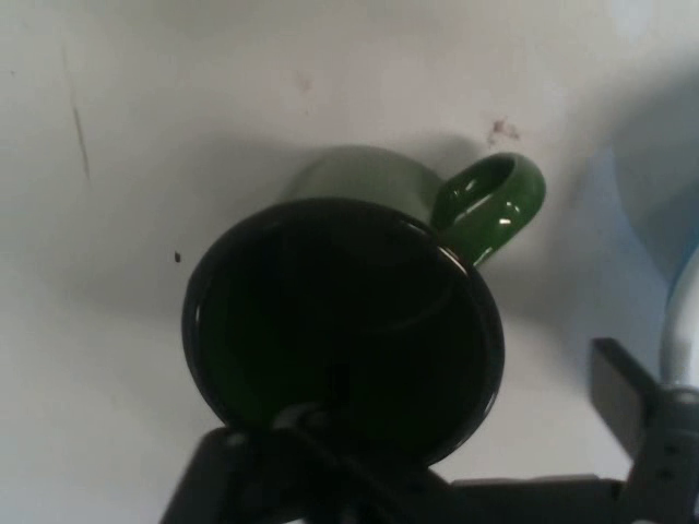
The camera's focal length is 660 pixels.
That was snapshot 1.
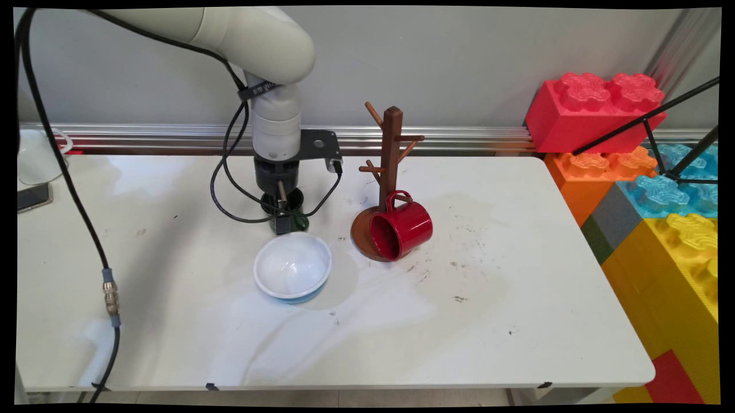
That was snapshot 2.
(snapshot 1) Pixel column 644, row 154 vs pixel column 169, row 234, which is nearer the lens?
pixel column 644, row 154
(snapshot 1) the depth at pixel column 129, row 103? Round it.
23 cm
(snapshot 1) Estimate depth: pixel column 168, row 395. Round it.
29 cm
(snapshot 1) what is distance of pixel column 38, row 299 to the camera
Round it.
28 cm
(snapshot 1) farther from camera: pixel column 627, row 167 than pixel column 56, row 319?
no
